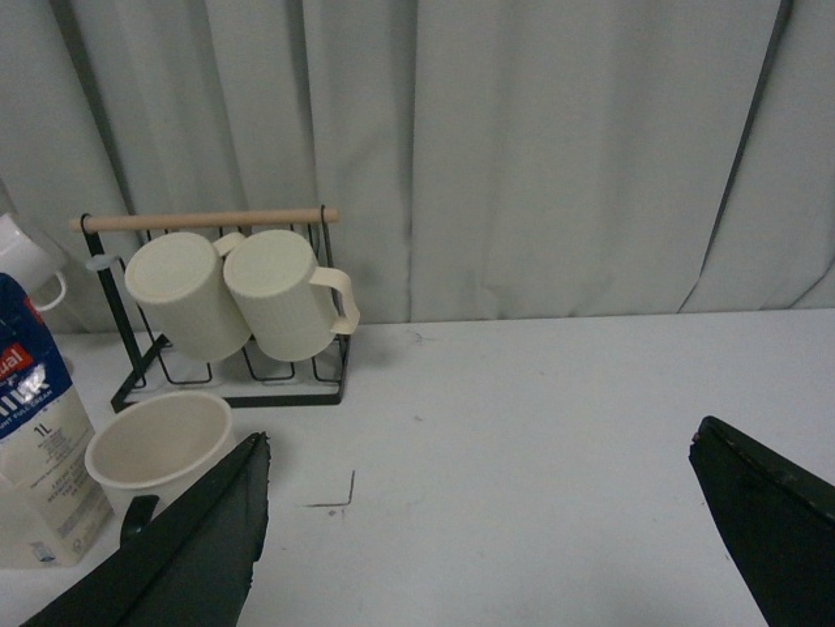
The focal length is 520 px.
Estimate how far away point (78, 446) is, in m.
0.351
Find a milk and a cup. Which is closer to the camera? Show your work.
Milk: pixel (33, 433), depth ≈ 31.8 cm
Cup: pixel (158, 438), depth ≈ 39.6 cm
Depths: 31.8 < 39.6
Closer to the camera: milk
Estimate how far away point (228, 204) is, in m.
0.517
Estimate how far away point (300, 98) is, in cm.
45.6
